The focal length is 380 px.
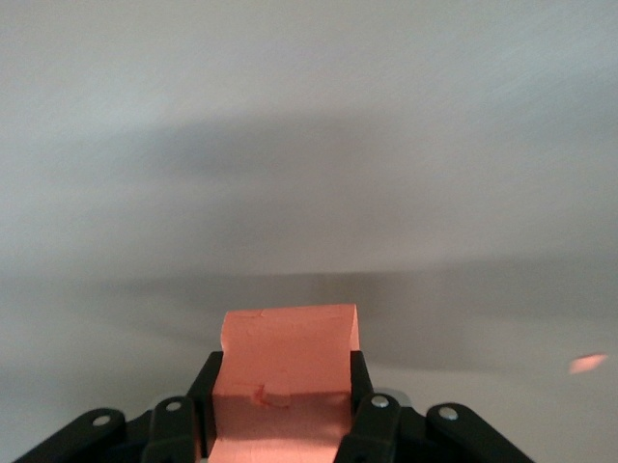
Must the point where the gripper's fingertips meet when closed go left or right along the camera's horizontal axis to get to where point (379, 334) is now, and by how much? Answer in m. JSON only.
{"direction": "right", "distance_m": 0.054}

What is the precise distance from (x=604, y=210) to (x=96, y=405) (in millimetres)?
383

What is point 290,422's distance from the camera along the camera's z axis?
0.413ft

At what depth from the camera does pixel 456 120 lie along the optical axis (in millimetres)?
191

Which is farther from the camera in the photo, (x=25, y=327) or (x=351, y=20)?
(x=25, y=327)

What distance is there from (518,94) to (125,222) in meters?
0.242

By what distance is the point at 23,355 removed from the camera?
0.985ft

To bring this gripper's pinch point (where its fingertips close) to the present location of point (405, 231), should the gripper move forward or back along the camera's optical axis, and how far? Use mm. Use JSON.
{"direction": "forward", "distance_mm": 51}

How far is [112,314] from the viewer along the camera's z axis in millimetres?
272

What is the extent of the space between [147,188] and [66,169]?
0.191 feet

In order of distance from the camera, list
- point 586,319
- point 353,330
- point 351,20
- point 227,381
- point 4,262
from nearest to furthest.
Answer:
point 227,381, point 353,330, point 351,20, point 586,319, point 4,262

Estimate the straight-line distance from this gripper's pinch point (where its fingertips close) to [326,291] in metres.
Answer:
0.078

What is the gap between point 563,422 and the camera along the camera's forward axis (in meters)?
0.235

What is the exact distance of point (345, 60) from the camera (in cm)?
19.2

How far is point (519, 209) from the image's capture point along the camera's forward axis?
0.199 meters

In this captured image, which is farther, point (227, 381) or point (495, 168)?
point (495, 168)

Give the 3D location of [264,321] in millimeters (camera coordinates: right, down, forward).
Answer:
(-19, 36, 153)

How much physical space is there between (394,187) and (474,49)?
0.077 metres

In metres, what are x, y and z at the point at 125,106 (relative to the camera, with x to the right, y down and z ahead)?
(-0.111, -0.076, 0.221)

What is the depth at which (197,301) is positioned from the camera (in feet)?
0.836

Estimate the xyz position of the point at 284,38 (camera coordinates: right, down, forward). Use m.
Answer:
(-0.014, -0.102, 0.193)

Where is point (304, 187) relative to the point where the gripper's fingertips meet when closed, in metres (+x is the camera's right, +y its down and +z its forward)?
(0.007, -0.086, 0.053)

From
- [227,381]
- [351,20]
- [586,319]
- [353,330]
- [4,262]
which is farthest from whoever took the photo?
[4,262]

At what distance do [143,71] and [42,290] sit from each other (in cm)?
18.3

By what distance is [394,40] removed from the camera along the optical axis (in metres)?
0.185

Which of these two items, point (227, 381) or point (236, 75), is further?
point (236, 75)

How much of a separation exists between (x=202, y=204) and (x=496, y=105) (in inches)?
6.81
